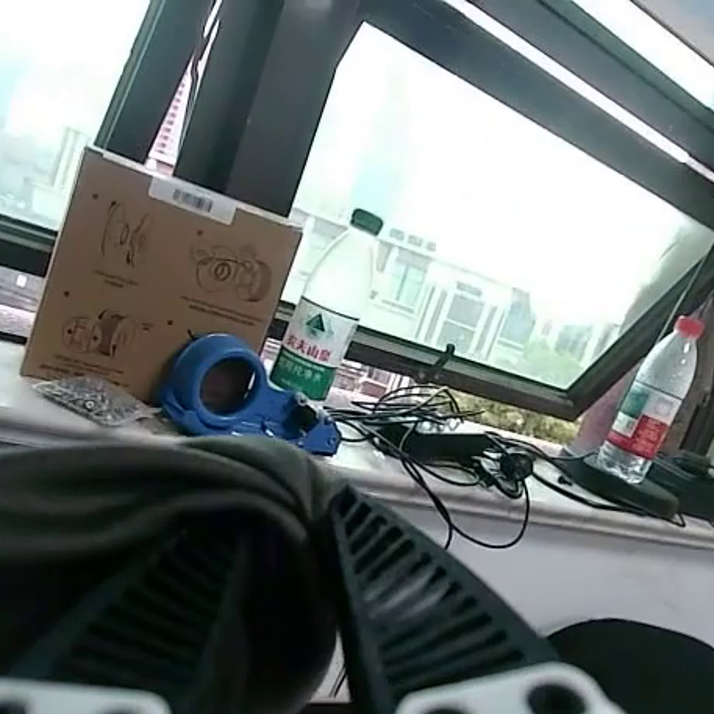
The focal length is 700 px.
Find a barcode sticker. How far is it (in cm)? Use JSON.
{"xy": [192, 202], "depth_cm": 59.8}
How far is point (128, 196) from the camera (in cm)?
57.8
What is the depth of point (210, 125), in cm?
68.5
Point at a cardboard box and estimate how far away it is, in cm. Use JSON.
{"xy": [157, 288], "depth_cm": 60.5}
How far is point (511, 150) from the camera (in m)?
0.92
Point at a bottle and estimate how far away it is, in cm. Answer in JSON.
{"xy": [328, 299], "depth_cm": 71.5}
